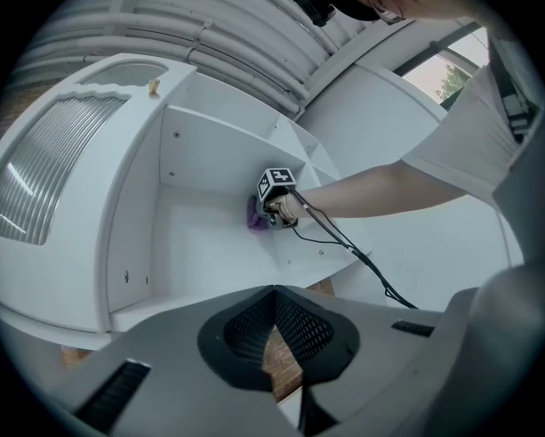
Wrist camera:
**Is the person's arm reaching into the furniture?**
Yes, it is.

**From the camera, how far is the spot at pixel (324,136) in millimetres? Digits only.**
1044

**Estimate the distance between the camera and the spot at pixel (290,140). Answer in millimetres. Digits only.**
478

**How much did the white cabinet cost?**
I can't tell the cabinet's price from the photo.

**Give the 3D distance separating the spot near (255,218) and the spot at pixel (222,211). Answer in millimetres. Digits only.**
113

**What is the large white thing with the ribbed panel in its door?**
It's a white cabinet with its door open.

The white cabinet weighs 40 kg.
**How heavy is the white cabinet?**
40 kg.

